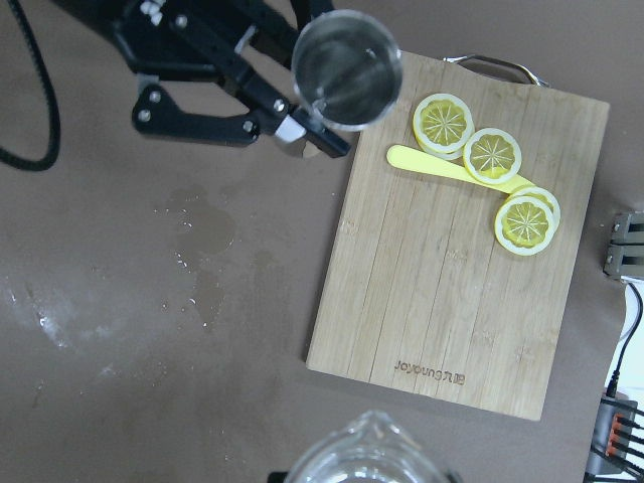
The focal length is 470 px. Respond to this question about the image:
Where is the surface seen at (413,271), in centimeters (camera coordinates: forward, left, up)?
(45.9, -8.9, -3.1)

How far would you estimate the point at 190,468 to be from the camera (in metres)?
0.462

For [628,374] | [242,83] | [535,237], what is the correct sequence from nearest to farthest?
[242,83], [535,237], [628,374]

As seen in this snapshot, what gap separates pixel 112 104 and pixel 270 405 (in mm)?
342

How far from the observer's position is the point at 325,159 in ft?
1.560

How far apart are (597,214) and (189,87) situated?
0.437 metres

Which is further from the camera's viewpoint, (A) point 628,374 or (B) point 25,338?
(A) point 628,374

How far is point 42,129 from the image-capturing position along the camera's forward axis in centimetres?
46.5

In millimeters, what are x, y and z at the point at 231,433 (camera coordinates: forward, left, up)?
(465, 91, -193)

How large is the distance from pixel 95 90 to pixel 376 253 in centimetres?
32.7

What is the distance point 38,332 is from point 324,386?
0.948ft

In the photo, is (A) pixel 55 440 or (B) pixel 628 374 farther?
(B) pixel 628 374

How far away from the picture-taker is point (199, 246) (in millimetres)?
469

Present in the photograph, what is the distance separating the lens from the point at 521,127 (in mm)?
466

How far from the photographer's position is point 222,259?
469 millimetres

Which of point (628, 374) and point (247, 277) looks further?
point (628, 374)

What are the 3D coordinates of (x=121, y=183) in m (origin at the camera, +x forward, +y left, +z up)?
(0.467, 0.203, 0.057)

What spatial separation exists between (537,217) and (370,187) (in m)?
0.166

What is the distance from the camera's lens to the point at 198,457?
46.3 cm

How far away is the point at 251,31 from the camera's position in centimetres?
23.1

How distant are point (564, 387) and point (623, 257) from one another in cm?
14.5

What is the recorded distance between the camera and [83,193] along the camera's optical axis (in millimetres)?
465

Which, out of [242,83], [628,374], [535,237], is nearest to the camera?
[242,83]
